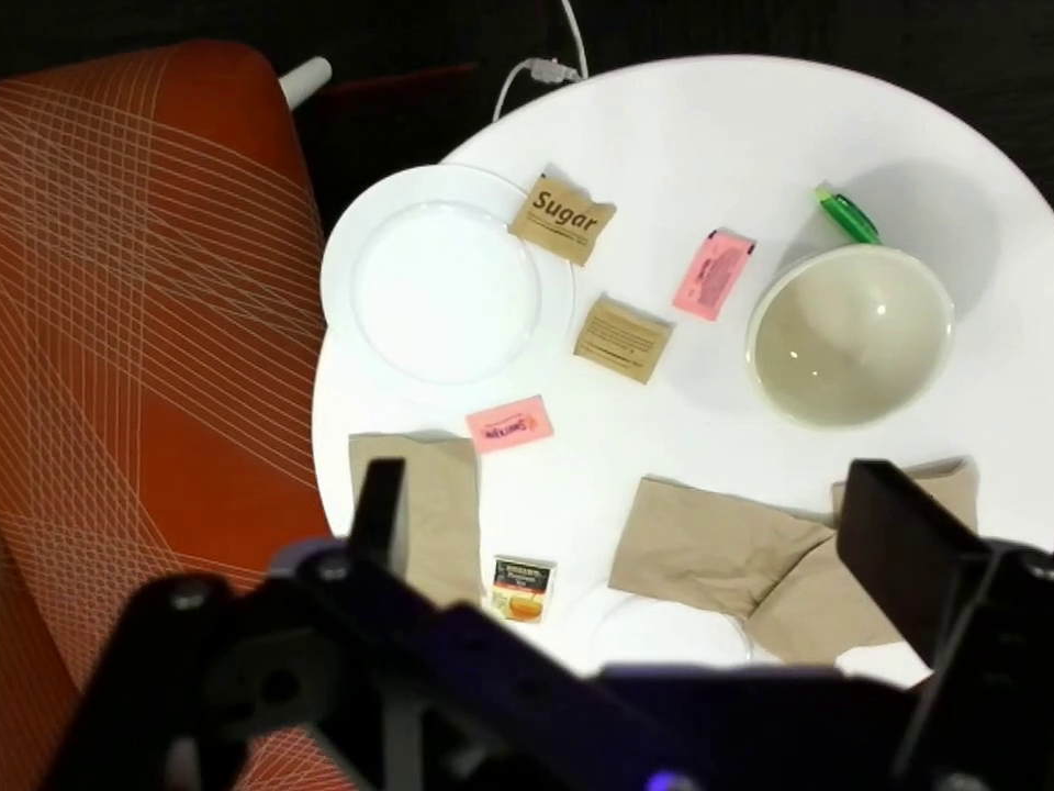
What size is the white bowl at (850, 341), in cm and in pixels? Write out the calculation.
Physical size ≈ 12.1 cm
Edges: (813, 258), (890, 412)
Apparent size = √((890 - 813)² + (412 - 258)²) = 172 px
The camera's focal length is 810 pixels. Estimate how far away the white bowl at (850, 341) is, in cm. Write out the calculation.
Depth = focal length × physical size / apparent size = 810 × 12.1 / 172 = 57.0 cm
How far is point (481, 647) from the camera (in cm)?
9.1
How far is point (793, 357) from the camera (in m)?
0.59
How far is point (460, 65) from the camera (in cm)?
116.9
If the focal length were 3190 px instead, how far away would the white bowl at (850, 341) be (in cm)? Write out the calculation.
Depth = focal length × physical size / apparent size = 3190 × 12.1 / 172 = 224.4 cm
